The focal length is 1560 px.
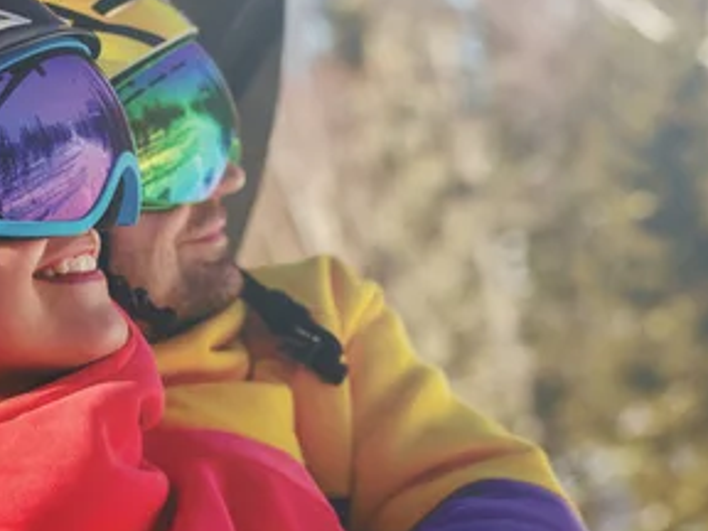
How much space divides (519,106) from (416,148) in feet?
6.76

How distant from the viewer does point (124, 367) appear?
1.34 m

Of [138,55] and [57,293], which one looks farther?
[138,55]

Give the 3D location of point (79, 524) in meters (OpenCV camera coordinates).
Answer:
(-0.22, 0.20, 1.21)

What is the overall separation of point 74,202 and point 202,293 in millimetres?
470

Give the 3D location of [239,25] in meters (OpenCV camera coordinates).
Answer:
(-0.16, -0.33, 2.17)

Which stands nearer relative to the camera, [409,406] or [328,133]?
[409,406]

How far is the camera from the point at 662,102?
16993 mm

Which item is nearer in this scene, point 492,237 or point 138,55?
point 138,55

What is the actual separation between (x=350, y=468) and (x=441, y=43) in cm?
1977

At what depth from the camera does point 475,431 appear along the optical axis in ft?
5.64

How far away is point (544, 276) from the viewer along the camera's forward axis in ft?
55.6

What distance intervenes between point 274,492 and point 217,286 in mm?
375

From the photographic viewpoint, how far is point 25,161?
1.23 meters

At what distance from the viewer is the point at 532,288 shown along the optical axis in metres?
17.2

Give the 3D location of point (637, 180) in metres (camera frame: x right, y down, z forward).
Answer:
(2.92, -0.87, 16.49)

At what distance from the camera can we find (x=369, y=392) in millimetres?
1769

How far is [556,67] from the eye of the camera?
2107 centimetres

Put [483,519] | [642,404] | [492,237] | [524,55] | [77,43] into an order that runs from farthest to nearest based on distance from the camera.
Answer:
[524,55] > [492,237] > [642,404] > [483,519] > [77,43]

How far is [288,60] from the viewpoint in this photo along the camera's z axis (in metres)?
2.37

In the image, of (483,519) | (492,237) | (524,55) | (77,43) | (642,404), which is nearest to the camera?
(77,43)

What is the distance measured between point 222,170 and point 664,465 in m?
11.8

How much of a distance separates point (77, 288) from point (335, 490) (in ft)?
1.56
